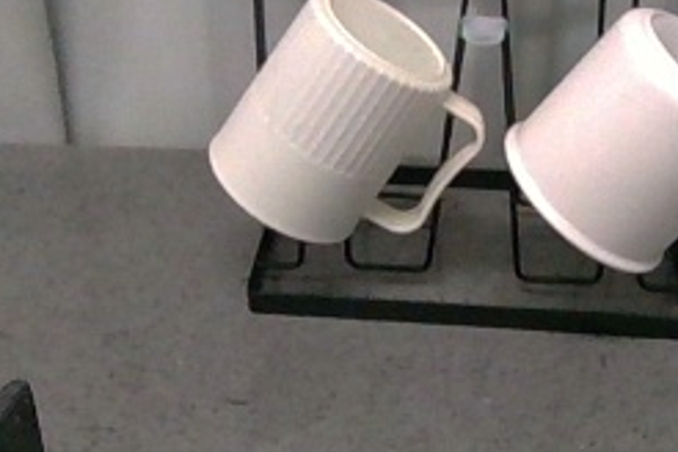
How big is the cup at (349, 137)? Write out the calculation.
True span ~ 11.5 cm
Endpoints: (283, 234), (422, 32)
Span in pixels = sqrt((422 - 283)**2 + (234 - 32)**2) = 245 px
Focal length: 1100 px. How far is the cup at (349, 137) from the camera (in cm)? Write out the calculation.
Distance = focal length * true span / span in pixels = 1100 * 11.5 / 245 = 51.6 cm
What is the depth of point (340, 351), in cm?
53.5
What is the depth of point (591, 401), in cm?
50.4
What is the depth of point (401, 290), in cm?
57.1
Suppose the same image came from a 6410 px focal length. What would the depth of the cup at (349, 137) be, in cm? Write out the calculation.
Distance = focal length * true span / span in pixels = 6410 * 11.5 / 245 = 300.9 cm
